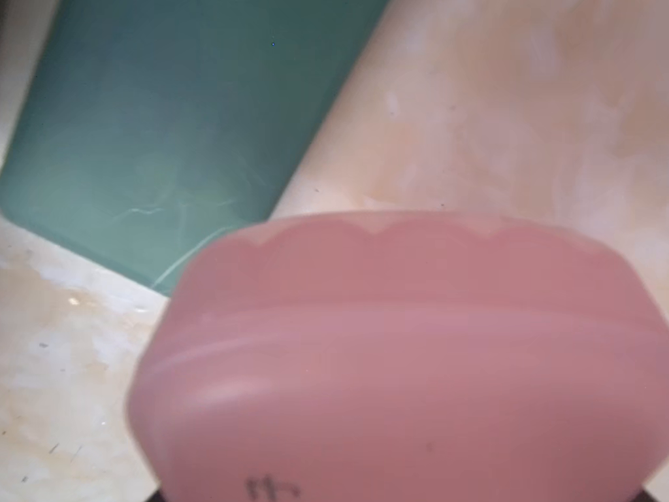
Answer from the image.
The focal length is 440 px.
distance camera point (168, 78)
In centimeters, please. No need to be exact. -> 13 cm
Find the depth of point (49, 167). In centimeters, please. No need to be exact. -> 13 cm
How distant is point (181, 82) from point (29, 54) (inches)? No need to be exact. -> 2 in
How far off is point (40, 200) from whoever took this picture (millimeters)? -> 137 mm
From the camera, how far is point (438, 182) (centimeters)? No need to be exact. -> 16 cm
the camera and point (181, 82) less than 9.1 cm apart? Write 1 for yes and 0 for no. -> 0
